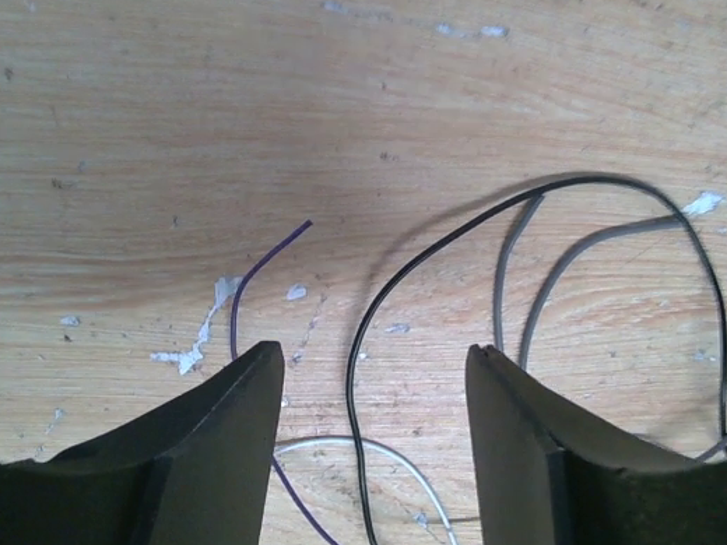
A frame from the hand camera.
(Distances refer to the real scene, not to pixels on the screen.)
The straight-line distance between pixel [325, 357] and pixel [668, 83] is 6.3 inches.
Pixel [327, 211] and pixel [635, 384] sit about 5.7 inches from each other.
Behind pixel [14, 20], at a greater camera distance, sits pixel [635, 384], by 2.2 inches.
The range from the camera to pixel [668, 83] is 7.8 inches.
